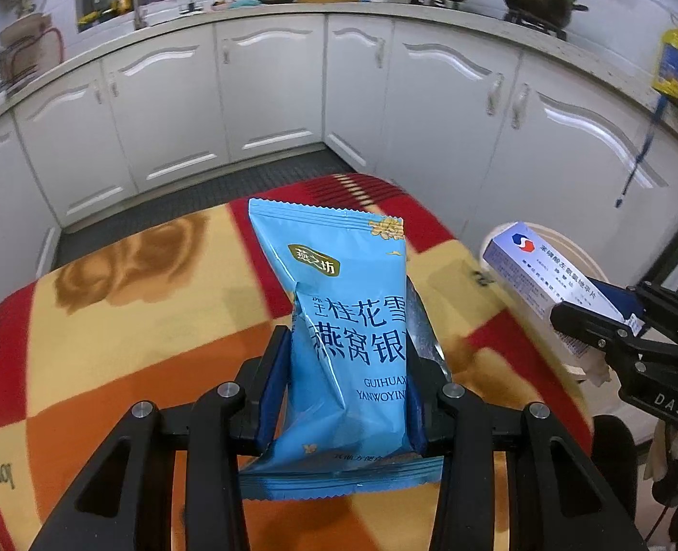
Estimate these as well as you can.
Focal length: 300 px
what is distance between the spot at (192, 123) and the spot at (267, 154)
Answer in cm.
39.9 cm.
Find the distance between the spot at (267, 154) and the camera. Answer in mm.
1281 mm.
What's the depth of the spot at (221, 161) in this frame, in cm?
118.9 cm.
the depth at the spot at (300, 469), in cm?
7.3 cm.
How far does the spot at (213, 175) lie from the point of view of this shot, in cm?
121.5 cm.
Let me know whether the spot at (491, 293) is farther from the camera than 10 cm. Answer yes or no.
Yes.
